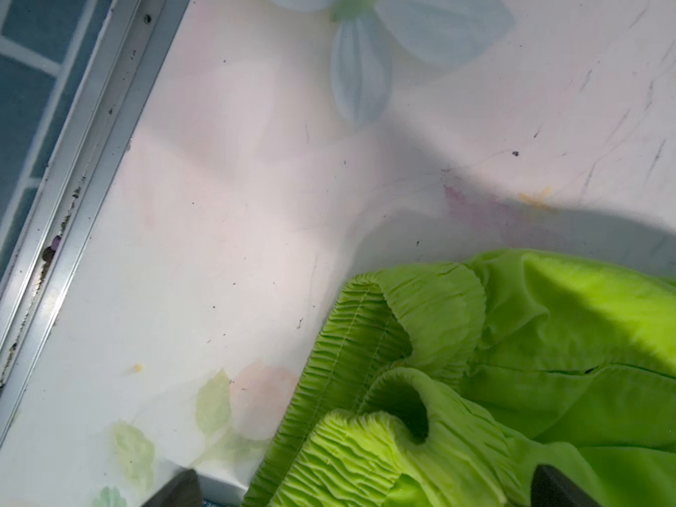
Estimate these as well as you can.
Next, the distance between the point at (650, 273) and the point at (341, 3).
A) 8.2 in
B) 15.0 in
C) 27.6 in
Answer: A
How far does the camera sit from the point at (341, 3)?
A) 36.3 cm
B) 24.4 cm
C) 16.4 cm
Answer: C
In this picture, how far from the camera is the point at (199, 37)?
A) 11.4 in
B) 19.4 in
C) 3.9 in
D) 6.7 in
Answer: D
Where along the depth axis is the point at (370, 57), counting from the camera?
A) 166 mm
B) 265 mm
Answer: A
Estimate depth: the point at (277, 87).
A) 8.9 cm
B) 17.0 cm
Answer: B
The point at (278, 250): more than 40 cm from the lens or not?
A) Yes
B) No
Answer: B
